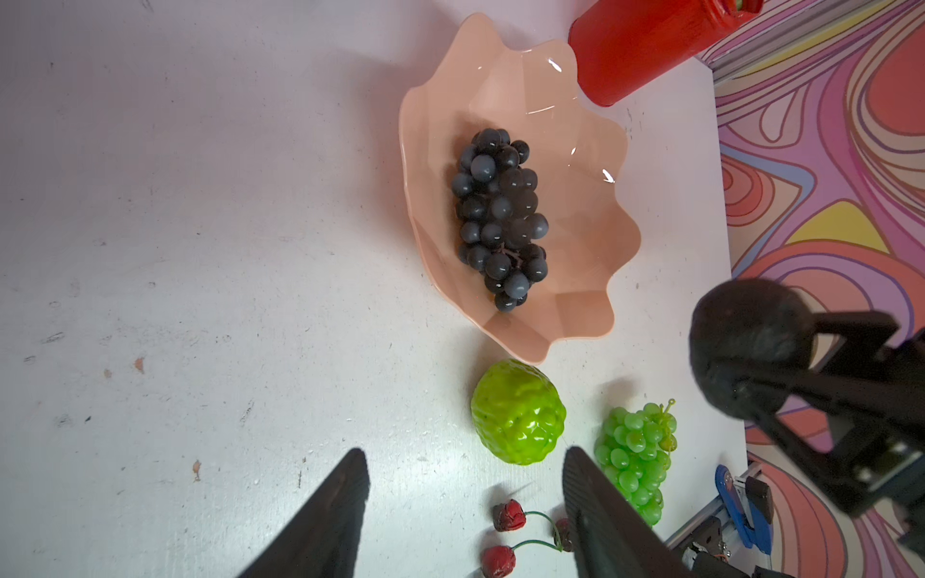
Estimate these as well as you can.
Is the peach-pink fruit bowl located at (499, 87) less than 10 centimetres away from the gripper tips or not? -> no
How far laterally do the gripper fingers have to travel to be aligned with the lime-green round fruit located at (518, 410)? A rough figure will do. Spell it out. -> right: four centimetres
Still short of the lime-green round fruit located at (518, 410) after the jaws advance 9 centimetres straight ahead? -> yes
